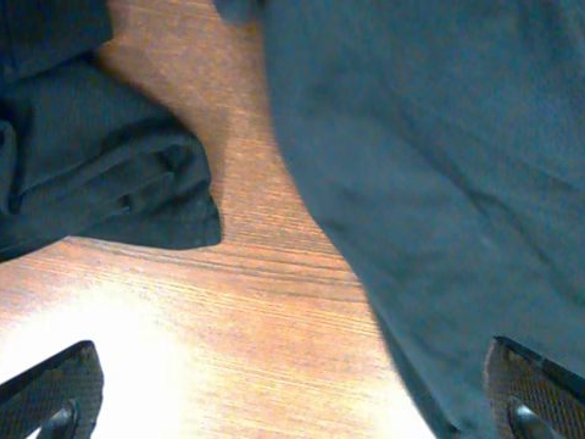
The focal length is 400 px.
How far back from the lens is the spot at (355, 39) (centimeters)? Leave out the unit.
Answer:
24.5
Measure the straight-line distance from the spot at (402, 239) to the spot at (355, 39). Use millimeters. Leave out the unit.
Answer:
129
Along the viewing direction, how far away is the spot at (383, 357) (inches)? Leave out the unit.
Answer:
10.5
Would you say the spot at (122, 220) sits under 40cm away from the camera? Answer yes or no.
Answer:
Yes.
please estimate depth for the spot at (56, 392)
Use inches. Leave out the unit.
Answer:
3.1
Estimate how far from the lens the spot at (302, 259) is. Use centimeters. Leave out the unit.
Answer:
26.4
